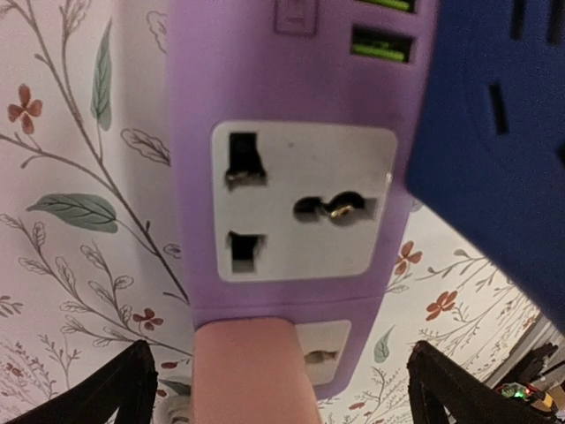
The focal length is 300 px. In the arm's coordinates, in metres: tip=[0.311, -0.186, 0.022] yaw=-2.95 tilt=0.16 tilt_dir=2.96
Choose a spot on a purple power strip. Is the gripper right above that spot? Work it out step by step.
Purple power strip: pixel (250, 59)
Going straight down, the gripper lands at: (272, 316)
Offset right in the picture ≈ -0.006 m
Offset up in the picture ≈ 0.091 m
Picture right, in the arm's axes = (cos(yaw), sin(yaw)) = (cos(-2.95), sin(-2.95)) = (-0.982, -0.190)
Picture up, in the arm's axes = (-sin(yaw), cos(yaw)) = (0.190, -0.982)
Move = offset right × picture right + offset up × picture up = -0.006 × (-0.982, -0.190) + 0.091 × (0.190, -0.982) = (0.023, -0.088) m
Target = tip + move = (0.311, -0.186) + (0.023, -0.088) = (0.334, -0.274) m
Distance to move = √(0.023² + (-0.088)²) = 0.091 m
Lined up (within 0.02 m)? 0.091 ≥ 0.02, so no
